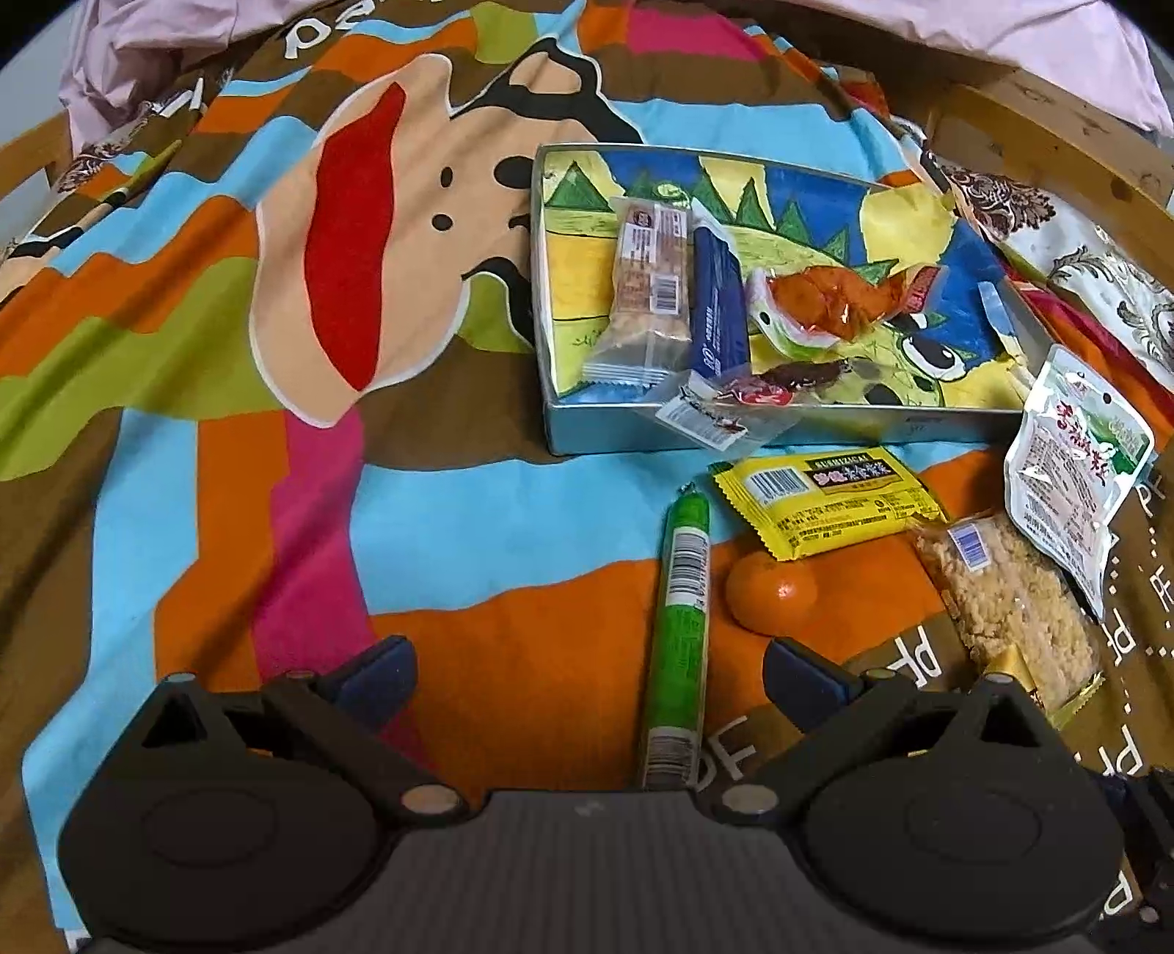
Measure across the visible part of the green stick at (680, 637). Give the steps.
Real span ≈ 1.9 cm
Opposite edges: (652, 635), (708, 640)
Span in the image = √((708 − 652)² + (640 − 635)²) = 56 px
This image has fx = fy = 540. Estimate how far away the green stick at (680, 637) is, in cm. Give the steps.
Depth = focal length × real span / span in the image = 540 × 1.9 / 56 = 18.3 cm
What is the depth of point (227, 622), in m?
0.135
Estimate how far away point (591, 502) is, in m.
0.225
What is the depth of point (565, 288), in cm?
29.7
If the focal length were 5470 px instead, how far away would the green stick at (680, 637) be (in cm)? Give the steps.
Depth = focal length × real span / span in the image = 5470 × 1.9 / 56 = 185.6 cm
